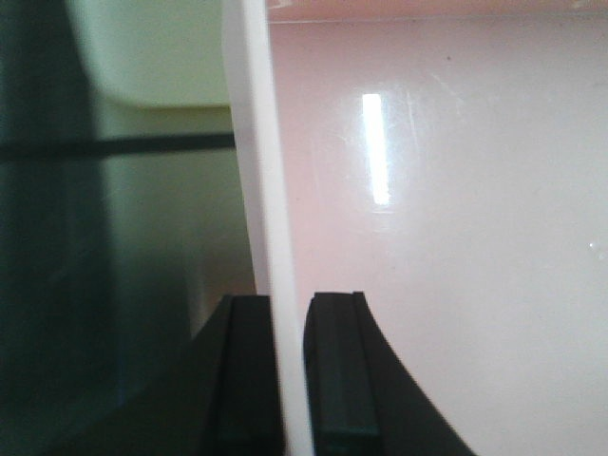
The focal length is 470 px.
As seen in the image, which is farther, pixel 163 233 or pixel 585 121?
pixel 163 233

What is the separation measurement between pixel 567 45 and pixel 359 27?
0.320ft

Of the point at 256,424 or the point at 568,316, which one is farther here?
the point at 568,316

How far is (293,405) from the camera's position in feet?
0.253

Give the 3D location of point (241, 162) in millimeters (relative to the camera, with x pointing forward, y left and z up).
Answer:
(151, 17, 14)

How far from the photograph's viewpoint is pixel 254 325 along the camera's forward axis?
93 millimetres

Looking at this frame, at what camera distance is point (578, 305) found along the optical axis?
196mm

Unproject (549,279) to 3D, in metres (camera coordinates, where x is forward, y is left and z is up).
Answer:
(0.196, -0.106, -0.030)

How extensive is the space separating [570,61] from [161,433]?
0.229 meters

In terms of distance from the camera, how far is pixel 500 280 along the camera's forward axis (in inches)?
7.62

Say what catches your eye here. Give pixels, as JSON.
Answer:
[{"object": "cream bin", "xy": [152, 47]}]

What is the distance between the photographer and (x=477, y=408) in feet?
0.605

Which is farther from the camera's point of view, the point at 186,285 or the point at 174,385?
the point at 186,285

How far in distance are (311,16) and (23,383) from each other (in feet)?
0.805

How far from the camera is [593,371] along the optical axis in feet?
0.635

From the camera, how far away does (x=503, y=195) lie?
199 mm

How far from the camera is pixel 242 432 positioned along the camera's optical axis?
0.228 feet

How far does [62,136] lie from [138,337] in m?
0.148
